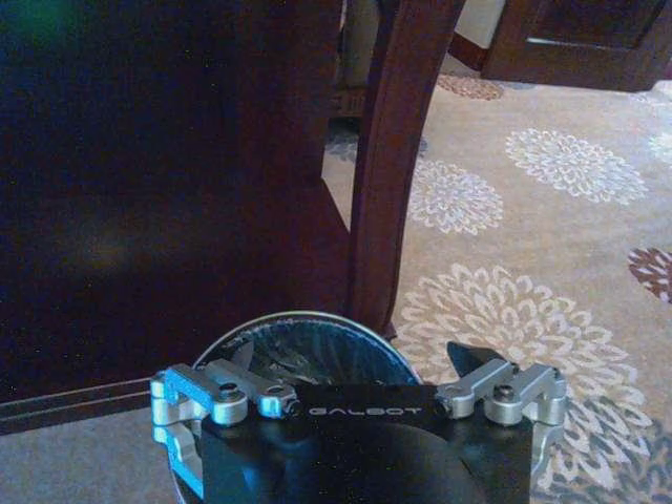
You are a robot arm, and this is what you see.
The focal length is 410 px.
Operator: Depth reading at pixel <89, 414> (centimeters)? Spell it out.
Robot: fifty-eight centimetres
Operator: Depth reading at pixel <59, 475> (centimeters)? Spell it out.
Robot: fifty-three centimetres
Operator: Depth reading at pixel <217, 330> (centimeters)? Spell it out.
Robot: sixty-three centimetres
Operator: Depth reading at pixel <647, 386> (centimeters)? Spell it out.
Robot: seventy-two centimetres
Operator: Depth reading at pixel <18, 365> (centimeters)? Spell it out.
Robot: fifty-six centimetres
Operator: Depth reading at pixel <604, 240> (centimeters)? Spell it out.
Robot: one hundred one centimetres
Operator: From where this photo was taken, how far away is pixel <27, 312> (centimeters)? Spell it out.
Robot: sixty-one centimetres
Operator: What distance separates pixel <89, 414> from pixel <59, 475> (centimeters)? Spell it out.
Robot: eight centimetres
